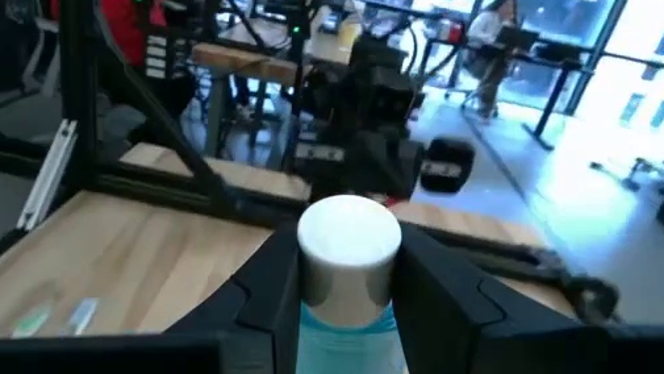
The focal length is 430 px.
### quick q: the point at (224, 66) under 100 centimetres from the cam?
no

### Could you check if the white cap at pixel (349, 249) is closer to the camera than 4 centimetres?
no

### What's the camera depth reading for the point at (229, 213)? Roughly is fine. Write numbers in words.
sixty-two centimetres

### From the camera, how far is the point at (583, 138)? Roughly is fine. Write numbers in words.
four hundred seven centimetres

